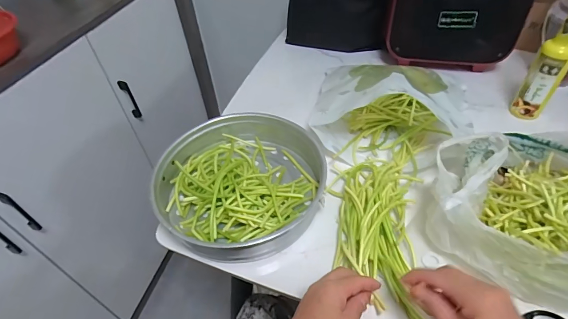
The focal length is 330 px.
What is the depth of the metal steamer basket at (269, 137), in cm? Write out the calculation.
Endpoints: (151, 184), (326, 184)
Physical span: about 28.4 cm
Apparent span = 326 - 151 = 175 px
Depth = focal length * physical span / apparent span = 330 * 28.4 / 175 = 53.6 cm
